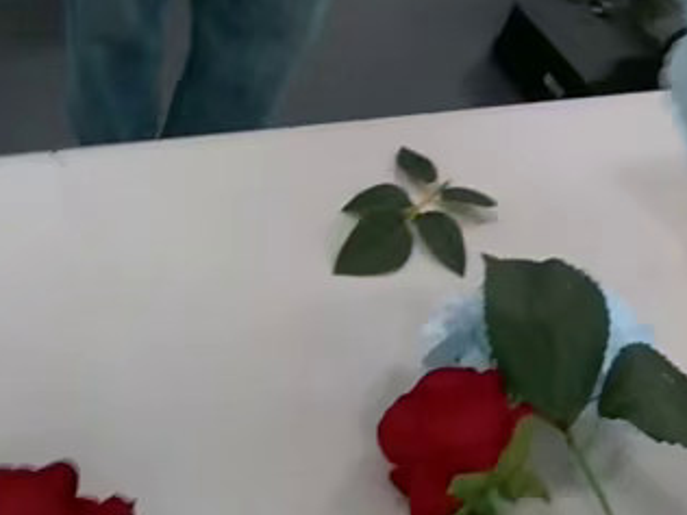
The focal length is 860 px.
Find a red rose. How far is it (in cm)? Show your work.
Location: (446, 424)
Endpoints: (395, 483), (504, 389)
Size in pixels = √((504 − 395)² + (483 − 389)²) = 144 px
Actual size ≈ 7.3 cm
Depth = focal length × actual size ÷ size in pixels = 860 × 7.3 ÷ 144 = 43.6 cm
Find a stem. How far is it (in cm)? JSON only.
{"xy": [581, 459], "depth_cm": 52.4}
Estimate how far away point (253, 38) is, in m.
1.147
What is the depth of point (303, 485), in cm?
43.6
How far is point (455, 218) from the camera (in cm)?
64.6
